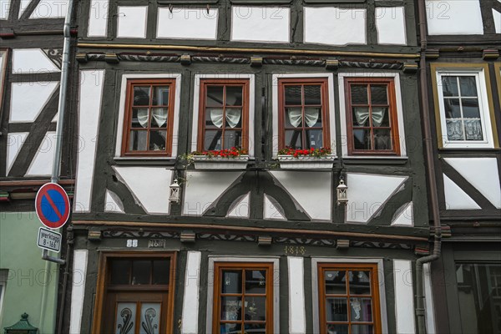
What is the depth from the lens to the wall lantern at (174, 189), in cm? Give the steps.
Edge pixels: (175, 178), (174, 203)
True span across the view ≈ 37.6 cm
Span in pixels = √((175 − 174)² + (203 − 178)²) = 25 px
Focal length ≈ 610 px
Depth = focal length × true span / span in pixels = 610 × 37.6 / 25 = 917.4 cm
